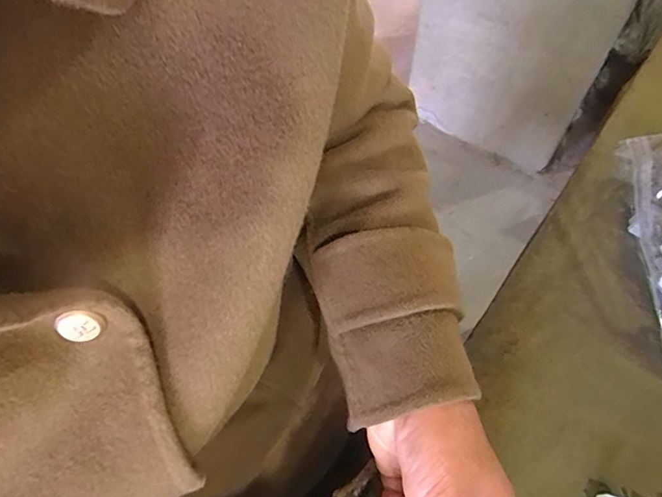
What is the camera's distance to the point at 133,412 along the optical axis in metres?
0.19

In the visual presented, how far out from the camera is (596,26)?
2.945ft

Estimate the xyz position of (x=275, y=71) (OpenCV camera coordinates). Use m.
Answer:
(-0.019, -0.063, 0.175)

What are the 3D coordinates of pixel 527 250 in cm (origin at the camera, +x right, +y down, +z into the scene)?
(16.0, 0.1, 37.4)

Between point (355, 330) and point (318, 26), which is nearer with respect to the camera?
point (318, 26)

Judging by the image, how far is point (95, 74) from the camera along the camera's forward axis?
162 millimetres

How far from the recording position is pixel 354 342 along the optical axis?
264mm

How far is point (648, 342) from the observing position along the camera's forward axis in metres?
0.33

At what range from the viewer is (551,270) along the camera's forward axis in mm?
362

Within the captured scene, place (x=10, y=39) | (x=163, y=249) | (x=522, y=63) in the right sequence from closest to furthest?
(x=10, y=39) < (x=163, y=249) < (x=522, y=63)

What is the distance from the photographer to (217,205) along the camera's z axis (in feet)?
0.62

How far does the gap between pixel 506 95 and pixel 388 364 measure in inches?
41.38

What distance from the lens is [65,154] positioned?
166 millimetres

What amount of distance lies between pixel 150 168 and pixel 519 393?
272 mm

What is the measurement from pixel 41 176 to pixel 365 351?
16.7cm

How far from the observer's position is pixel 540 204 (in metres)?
1.22

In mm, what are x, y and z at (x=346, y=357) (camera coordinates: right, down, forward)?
(9, 63, 268)

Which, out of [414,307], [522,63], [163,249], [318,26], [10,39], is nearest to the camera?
[10,39]

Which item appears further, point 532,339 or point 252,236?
point 532,339

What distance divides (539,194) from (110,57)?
1248 mm

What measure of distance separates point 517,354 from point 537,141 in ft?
3.12

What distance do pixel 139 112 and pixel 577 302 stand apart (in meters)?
0.32

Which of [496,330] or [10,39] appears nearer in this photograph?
[10,39]
